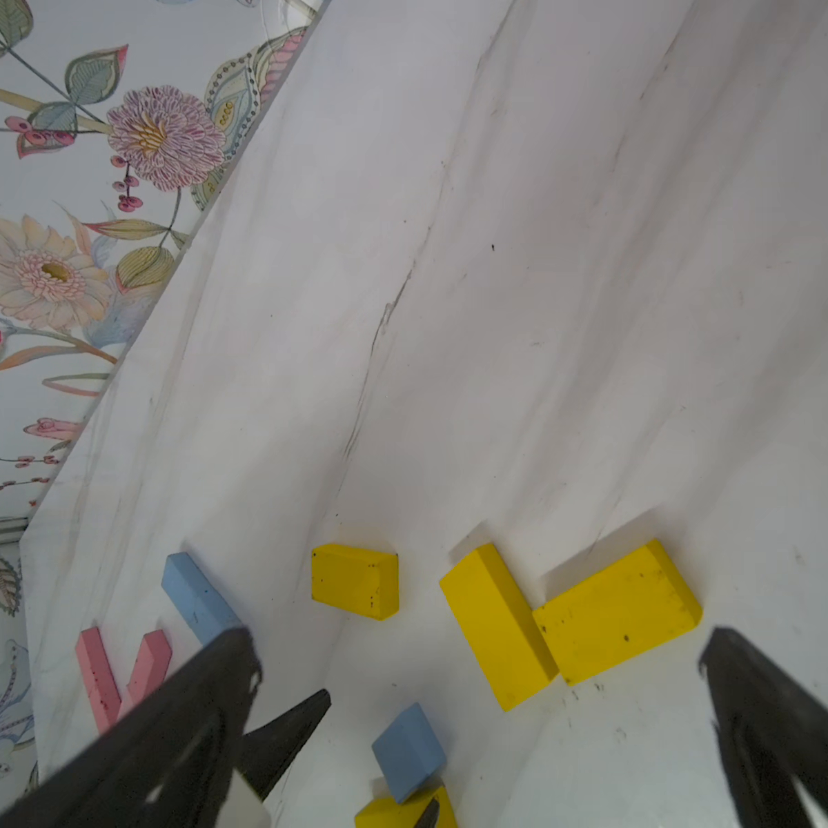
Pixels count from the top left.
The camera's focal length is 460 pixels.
<question>Move the jaws to point at the blue block near (409,754): how far each way? Use cm.</question>
<answer>3.5 cm left, 17.4 cm down</answer>
<question>Find: distance between gripper tips and the yellow block near (630,608). Use cm.</question>
<answer>10.5 cm</answer>
<question>Quick check: fingertips to the blue block near (409,754), along the approach axis, how far? Use cm.</question>
<answer>7.5 cm</answer>
